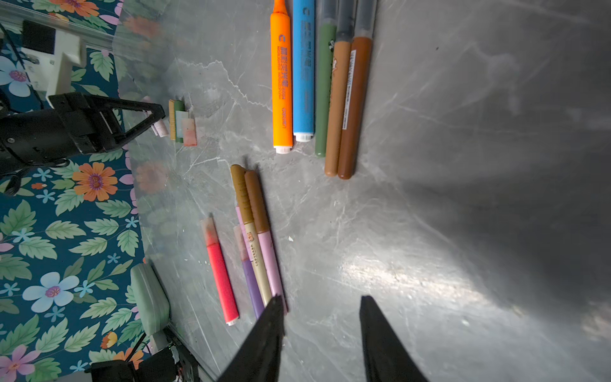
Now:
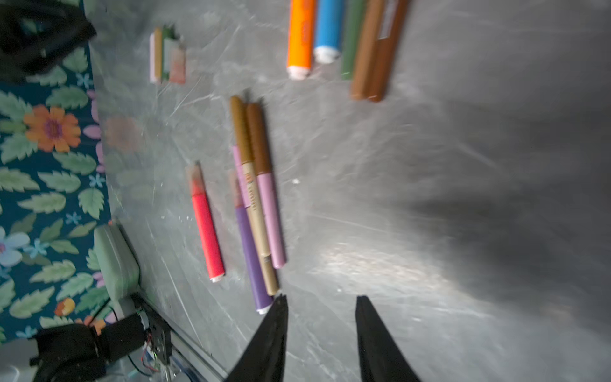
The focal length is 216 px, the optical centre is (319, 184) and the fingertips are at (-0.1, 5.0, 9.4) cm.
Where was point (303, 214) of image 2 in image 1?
[299, 269]
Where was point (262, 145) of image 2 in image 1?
[259, 207]
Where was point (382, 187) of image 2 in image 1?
[361, 251]
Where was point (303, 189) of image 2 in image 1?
[297, 247]
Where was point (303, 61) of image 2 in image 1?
[285, 141]
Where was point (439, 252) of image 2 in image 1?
[413, 315]
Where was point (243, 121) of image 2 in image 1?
[242, 186]
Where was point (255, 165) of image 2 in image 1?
[254, 225]
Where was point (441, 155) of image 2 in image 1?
[405, 228]
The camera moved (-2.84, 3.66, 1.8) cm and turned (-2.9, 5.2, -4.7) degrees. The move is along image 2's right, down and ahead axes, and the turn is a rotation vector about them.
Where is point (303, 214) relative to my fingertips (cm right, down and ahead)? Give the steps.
Match in image 1: (299, 269)
Lens distortion: small, but non-square pixels can throw off triangulation
Depth ~ 17.8 cm
Right of the camera = (x - centre x) * depth / focal length = (303 - 319) * 17.8 / 216 = -1.3 cm
Down from the camera = (y - centre y) * depth / focal length = (214 - 184) * 17.8 / 216 = 2.5 cm
Offset = (right, down, depth) - fingertips = (-1.3, 2.5, 17.8) - (-0.1, 5.0, 9.4) = (-1.2, -2.5, 8.4) cm
If I closed now, would that point be between the fingertips? no
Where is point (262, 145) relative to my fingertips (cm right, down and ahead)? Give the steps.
Match in image 1: (259, 207)
Lens distortion: small, but non-square pixels can throw off triangulation
Depth ~ 18.7 cm
Right of the camera ~ -5.0 cm
Down from the camera ~ -3.1 cm
Offset = (right, down, depth) - fingertips = (-5.0, -3.1, 18.7) - (-0.1, 5.0, 9.4) = (-4.9, -8.1, 9.3) cm
If I closed now, would that point be between the fingertips? no
